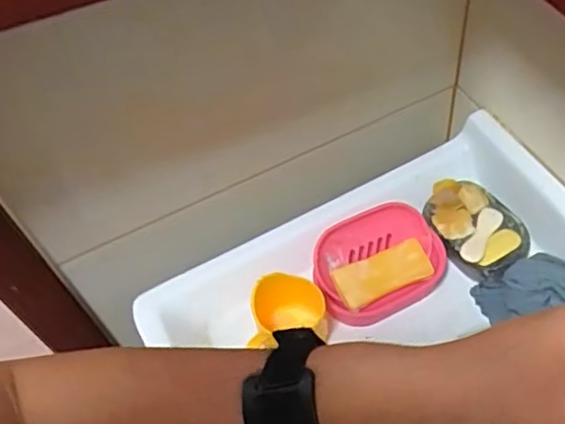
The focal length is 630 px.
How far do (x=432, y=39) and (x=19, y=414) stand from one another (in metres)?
0.64

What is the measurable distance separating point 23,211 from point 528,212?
56.3 cm

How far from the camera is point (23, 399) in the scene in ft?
1.04

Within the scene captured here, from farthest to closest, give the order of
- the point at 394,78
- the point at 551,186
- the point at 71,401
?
1. the point at 394,78
2. the point at 551,186
3. the point at 71,401

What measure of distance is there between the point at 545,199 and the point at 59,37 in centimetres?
54.4

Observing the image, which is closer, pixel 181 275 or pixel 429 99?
pixel 181 275

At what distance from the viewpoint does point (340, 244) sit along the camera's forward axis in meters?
0.74

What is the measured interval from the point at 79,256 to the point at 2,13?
16.07 inches

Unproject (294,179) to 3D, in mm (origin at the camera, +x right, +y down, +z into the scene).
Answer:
(18, -40, 817)

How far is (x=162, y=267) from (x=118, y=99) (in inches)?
9.76

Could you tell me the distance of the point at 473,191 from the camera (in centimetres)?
77.8

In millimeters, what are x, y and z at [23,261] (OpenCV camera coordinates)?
(-262, 54, 698)

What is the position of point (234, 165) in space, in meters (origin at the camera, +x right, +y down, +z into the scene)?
(-0.054, -0.053, 0.784)

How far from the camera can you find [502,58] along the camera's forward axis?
756 millimetres

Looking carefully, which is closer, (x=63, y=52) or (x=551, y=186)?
(x=63, y=52)

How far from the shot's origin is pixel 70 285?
76.4 cm

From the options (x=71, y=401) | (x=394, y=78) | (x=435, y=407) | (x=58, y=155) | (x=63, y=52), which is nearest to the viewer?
(x=435, y=407)

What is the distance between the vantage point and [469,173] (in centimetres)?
80.6

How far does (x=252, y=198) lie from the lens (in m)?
0.81

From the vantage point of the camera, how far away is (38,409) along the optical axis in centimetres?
31.5

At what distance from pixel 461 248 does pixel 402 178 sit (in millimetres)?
131

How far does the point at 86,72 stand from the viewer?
57.8 centimetres

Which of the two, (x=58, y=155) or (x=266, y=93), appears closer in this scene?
(x=58, y=155)
